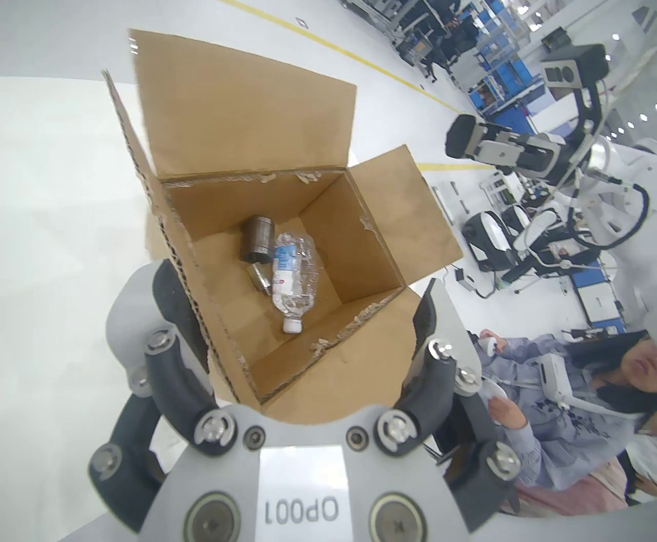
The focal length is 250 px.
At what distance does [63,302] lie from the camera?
0.28 meters

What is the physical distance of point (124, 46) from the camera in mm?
1106

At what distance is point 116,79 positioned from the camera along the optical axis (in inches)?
40.72

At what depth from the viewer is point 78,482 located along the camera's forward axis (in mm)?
231

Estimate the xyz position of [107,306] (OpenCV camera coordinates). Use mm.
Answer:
(-261, 49, 302)

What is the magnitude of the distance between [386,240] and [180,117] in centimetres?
33.3

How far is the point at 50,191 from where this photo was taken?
11.77 inches

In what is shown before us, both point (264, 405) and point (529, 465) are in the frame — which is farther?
point (529, 465)

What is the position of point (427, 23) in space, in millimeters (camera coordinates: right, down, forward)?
(2053, -4329, 4032)

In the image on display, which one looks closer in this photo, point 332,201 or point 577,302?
point 332,201

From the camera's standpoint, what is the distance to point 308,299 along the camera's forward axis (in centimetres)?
43.1

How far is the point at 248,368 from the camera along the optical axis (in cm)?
37.1

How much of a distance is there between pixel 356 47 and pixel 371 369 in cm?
403.6

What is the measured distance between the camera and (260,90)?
10.46 inches

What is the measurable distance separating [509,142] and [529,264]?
3851mm

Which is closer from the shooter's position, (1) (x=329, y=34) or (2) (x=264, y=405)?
(2) (x=264, y=405)

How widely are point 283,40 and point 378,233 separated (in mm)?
2492

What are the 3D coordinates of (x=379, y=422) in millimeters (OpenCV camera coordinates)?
(17, 39, 60)

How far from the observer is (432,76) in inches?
197.82

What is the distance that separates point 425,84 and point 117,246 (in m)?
5.92

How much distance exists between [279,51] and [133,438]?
8.543ft

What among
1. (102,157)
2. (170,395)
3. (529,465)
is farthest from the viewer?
(529,465)

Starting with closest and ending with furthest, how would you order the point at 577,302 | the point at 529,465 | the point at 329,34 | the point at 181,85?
the point at 181,85 < the point at 529,465 < the point at 329,34 < the point at 577,302
